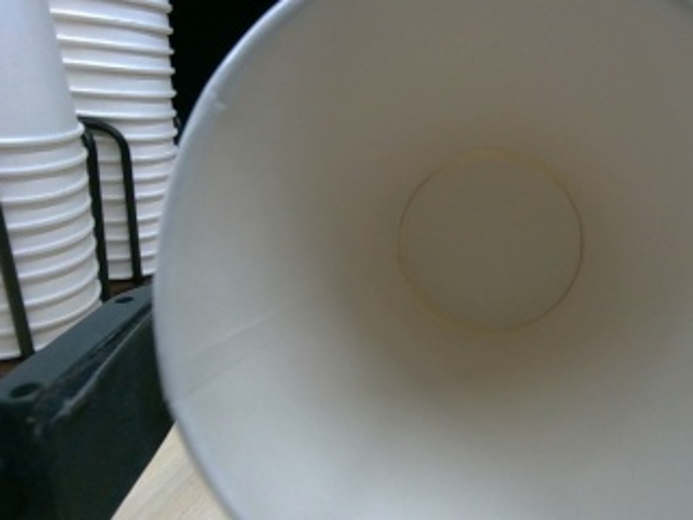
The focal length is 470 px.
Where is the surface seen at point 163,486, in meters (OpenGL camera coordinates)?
(-0.083, -0.103, -0.219)

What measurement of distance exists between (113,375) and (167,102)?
31.8 cm

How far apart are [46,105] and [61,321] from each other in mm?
117

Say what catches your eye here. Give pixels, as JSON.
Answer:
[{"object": "cup", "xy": [494, 250]}]

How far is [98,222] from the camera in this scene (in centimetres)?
30.1

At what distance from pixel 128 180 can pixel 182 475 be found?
0.194 m

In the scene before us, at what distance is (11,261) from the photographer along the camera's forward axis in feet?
0.801

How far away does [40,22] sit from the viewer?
238 mm

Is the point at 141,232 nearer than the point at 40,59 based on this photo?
No

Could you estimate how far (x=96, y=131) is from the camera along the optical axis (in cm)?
30.0

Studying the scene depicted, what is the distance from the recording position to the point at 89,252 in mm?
288

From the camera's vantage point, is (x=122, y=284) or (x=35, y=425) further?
(x=122, y=284)

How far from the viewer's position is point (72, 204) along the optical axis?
26.7 cm

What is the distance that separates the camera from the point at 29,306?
26.0 cm

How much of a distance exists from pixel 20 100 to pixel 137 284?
15.3 centimetres

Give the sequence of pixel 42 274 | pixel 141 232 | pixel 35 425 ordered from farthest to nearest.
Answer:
pixel 141 232, pixel 42 274, pixel 35 425

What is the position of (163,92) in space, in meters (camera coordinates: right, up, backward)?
(-0.124, 0.115, -0.329)

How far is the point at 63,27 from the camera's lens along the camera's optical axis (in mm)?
276
